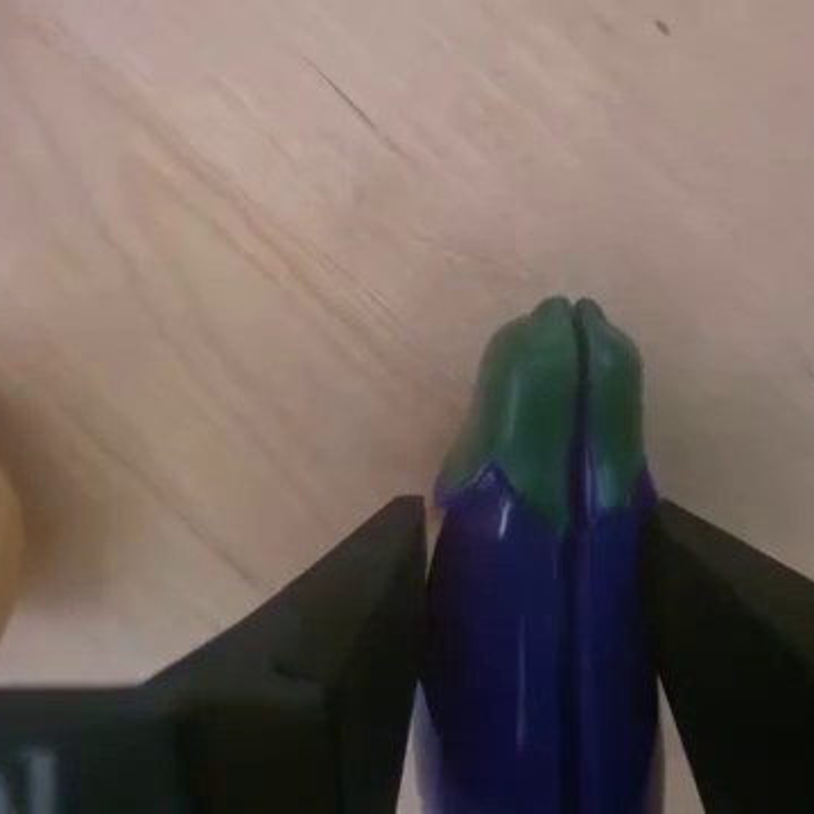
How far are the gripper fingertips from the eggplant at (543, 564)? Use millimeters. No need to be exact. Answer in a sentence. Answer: The gap from the gripper tips to the eggplant at (543, 564) is around 24 millimeters.
